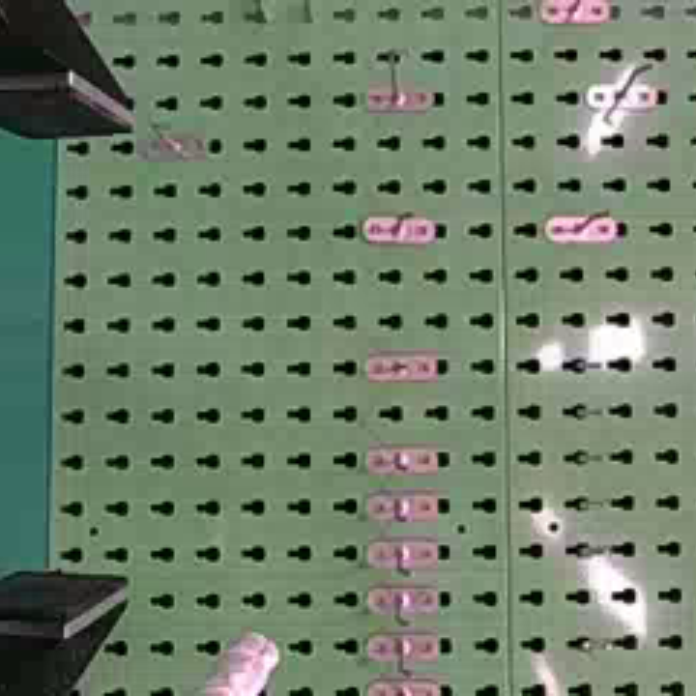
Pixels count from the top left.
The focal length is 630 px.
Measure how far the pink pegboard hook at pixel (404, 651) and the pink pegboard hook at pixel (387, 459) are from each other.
206mm
